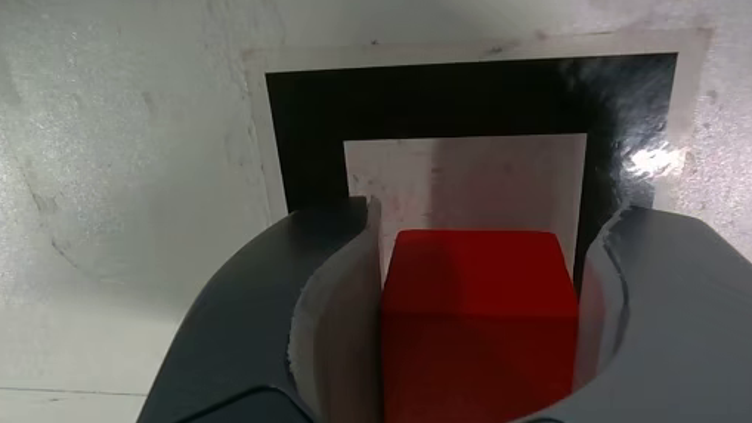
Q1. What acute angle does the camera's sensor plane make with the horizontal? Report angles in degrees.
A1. about 27°

